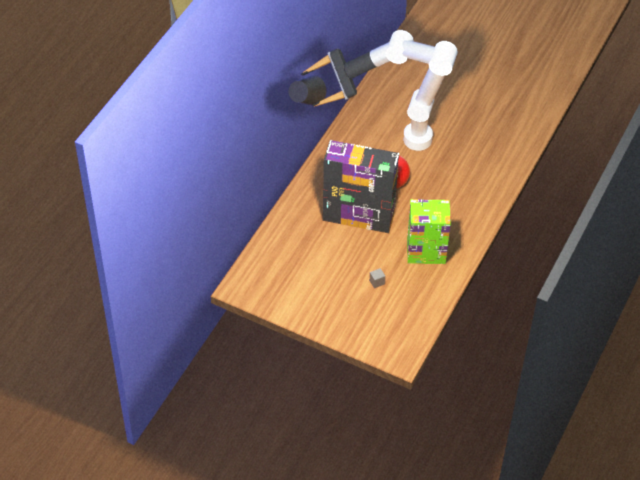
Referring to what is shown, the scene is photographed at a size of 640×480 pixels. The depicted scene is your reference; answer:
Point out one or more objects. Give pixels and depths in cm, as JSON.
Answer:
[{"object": "block", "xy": [377, 278], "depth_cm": 336.2}]

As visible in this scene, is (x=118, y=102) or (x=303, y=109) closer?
(x=118, y=102)

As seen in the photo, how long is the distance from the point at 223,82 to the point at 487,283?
1.179 meters

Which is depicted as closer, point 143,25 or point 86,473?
point 86,473

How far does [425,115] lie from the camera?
3.550 m

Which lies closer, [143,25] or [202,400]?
[202,400]

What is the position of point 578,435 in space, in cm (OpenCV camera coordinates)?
(72.0, 54.4, 415.5)

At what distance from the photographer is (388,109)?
147.00 inches

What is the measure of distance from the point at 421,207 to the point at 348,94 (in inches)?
15.75

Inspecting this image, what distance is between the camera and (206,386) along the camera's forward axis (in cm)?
424.2

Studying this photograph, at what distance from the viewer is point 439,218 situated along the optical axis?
3.323 meters

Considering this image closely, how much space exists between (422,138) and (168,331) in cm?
91.9

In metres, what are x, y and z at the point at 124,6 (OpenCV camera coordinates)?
(-0.683, -0.816, 5.215)

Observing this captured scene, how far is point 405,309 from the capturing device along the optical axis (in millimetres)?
3351

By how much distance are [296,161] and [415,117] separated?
969mm

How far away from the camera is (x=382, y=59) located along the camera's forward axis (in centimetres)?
352.9

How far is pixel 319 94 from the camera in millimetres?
3642

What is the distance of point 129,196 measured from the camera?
3.470 m
